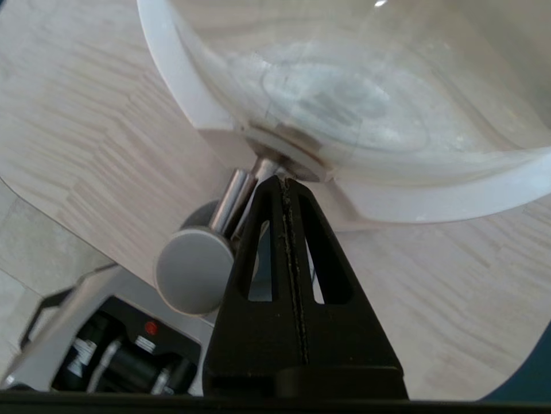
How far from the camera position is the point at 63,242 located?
1.151m

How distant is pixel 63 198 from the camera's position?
35.9 centimetres

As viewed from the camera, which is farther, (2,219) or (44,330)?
(2,219)

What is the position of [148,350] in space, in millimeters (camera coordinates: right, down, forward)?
(-306, 344, 861)

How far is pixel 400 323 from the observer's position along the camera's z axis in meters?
0.341

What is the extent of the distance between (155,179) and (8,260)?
1.177 metres

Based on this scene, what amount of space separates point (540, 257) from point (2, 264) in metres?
1.460

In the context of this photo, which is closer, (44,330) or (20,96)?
(20,96)

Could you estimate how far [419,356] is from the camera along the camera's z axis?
33.7cm

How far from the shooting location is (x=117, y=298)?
0.867 m

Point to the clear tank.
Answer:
(372, 86)

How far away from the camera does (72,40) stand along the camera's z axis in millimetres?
370

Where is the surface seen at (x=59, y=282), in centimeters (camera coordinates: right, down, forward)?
(-71.2, 24.8, 116.2)

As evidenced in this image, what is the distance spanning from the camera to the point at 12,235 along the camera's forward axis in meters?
1.198

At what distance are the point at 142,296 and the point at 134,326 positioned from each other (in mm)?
74

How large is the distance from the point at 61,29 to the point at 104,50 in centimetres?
5.5

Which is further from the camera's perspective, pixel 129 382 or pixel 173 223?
pixel 129 382

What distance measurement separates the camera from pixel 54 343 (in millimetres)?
874
